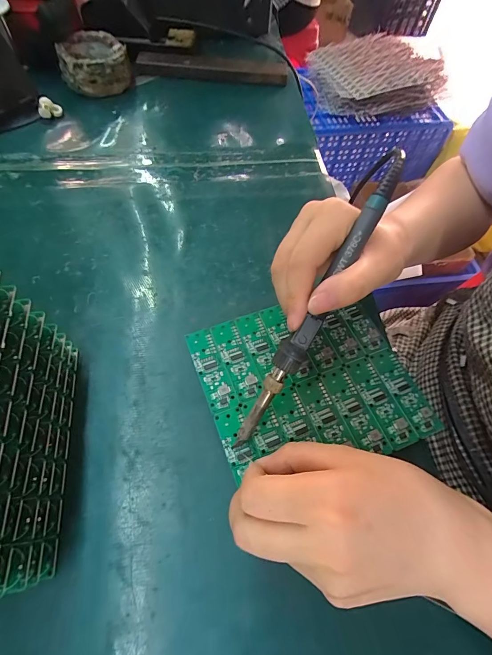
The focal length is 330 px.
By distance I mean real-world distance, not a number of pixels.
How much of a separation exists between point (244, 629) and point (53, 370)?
0.198m

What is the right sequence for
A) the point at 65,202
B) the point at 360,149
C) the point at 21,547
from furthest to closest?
the point at 360,149
the point at 65,202
the point at 21,547

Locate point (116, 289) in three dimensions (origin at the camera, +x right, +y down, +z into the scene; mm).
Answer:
(-115, -33, 294)

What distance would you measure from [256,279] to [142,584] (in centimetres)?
23.9

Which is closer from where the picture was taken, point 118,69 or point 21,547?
point 21,547

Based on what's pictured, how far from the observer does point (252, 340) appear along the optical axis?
0.266 metres

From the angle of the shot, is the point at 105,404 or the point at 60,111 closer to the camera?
the point at 105,404

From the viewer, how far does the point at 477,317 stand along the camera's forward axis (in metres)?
0.255

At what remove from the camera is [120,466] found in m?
0.227

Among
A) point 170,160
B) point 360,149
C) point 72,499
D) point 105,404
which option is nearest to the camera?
point 72,499

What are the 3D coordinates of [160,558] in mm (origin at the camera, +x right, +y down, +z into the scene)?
(-53, 142, 203)

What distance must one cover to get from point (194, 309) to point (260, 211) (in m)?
0.138

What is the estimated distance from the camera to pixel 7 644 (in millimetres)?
181

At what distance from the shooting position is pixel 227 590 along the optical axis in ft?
0.644

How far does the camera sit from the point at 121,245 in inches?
12.58

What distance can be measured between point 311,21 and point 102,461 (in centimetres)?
153.0

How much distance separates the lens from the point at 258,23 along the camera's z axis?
0.528 meters

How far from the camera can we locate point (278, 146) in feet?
1.340

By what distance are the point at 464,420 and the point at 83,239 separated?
1.283 ft

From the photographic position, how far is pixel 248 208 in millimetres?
354

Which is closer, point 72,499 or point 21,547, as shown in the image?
point 21,547

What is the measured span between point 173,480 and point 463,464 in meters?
0.259

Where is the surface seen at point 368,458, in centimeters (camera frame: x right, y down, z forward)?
(6.7, 7.3, 18.3)
